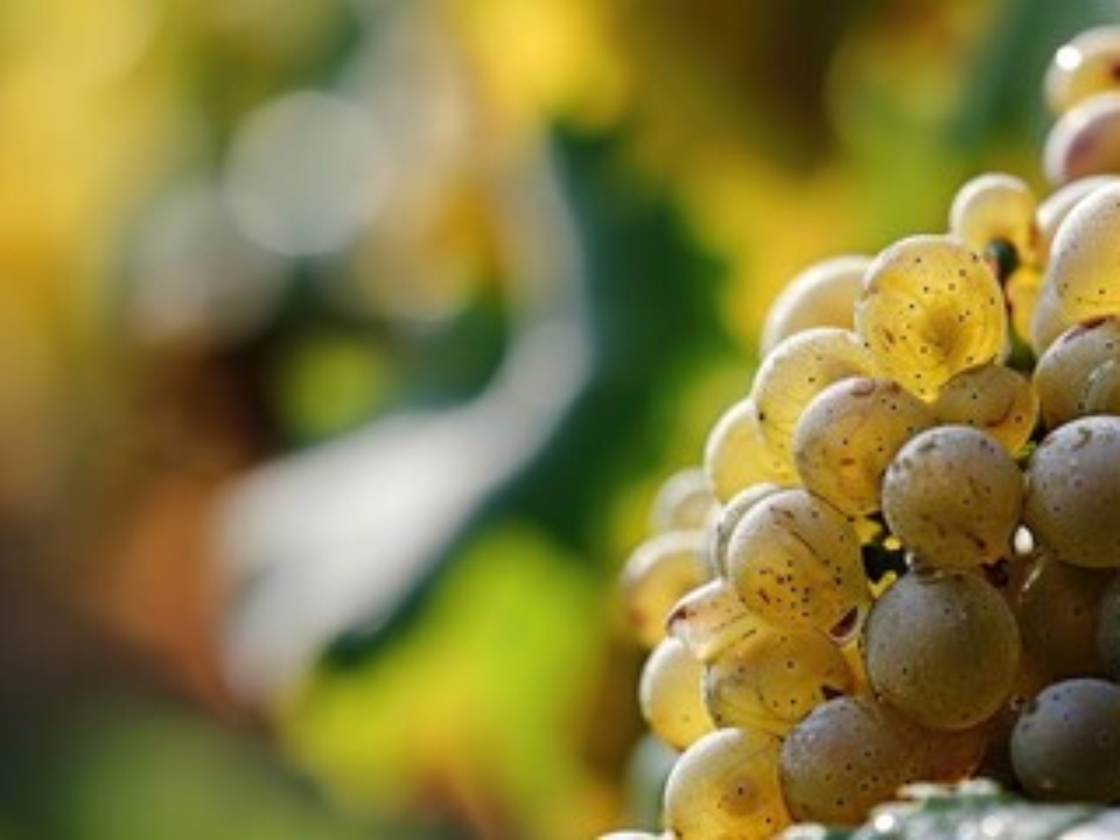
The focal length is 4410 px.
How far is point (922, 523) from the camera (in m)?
0.365
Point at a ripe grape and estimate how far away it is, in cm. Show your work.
Position in the image: (932, 313)
Endpoints: (929, 236), (932, 397)
Size in the image = √((932 − 929)² + (397 − 236)²) = 161 px
Real size ≈ 1.4 cm
Distance from the camera = focal length × real size ÷ size in the image = 4410 × 1.4 ÷ 161 = 38.3 cm
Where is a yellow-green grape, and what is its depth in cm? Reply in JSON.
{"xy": [1104, 260], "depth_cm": 38.3}
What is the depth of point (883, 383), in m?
0.379
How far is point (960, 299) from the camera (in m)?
0.383
